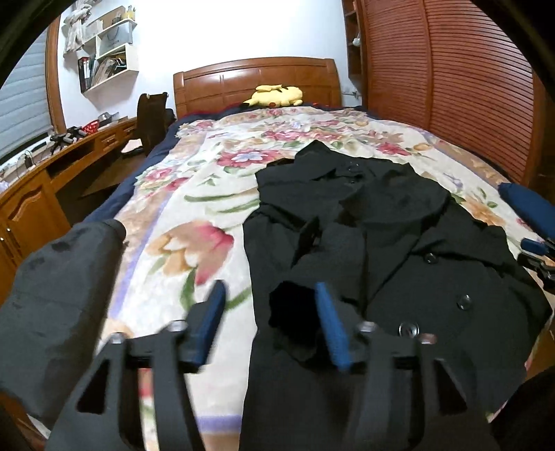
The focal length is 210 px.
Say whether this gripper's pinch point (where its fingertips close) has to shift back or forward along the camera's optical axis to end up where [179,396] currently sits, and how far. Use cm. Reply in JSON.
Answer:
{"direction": "back", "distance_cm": 8.7}

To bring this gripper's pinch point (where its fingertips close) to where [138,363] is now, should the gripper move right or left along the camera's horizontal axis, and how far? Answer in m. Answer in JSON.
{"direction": "left", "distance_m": 0.052}

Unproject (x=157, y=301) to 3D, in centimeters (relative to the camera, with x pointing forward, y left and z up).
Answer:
(21.2, 13.2, -7.8)

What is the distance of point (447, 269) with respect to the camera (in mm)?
199

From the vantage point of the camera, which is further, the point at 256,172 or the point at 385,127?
the point at 385,127

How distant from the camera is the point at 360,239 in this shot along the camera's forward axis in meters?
0.205

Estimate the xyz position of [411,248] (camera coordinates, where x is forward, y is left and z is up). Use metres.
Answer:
(0.233, -0.179, -0.019)

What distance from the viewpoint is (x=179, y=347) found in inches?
2.60

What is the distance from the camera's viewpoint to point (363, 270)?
0.175 m

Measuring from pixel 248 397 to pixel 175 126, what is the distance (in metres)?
1.395

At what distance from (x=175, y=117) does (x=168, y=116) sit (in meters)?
0.141

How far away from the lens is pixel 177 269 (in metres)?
0.254

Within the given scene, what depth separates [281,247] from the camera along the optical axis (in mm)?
261

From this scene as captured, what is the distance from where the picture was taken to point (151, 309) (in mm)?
203

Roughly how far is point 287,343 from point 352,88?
6.477 ft

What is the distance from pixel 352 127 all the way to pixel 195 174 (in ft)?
2.351

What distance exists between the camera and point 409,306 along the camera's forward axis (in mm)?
178

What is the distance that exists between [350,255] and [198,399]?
18.3 cm

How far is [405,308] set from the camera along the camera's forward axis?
17.7 cm

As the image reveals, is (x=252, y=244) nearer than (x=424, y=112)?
Yes

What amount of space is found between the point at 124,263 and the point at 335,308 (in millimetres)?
311

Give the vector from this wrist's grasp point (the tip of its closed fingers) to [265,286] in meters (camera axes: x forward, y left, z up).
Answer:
(0.089, 0.007, -0.020)

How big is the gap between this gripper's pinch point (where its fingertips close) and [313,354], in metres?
0.073

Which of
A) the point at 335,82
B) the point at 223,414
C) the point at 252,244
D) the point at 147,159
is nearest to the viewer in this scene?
the point at 223,414

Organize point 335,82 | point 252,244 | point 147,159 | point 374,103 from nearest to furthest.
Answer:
point 252,244 → point 147,159 → point 374,103 → point 335,82

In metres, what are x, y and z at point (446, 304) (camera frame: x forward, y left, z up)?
(0.164, -0.187, -0.076)
